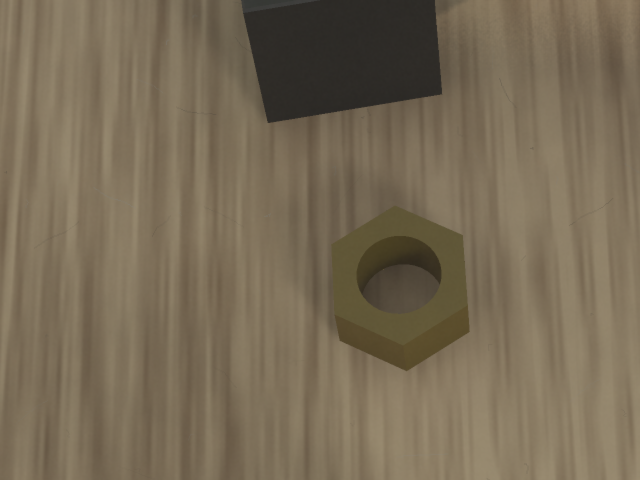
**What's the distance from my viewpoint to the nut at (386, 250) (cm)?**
Roughly 70.8 cm

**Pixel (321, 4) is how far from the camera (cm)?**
Roughly 68.2 cm

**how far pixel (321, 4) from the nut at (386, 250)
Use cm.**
Roughly 7.7 cm

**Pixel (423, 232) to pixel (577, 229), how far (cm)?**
Roughly 5.0 cm

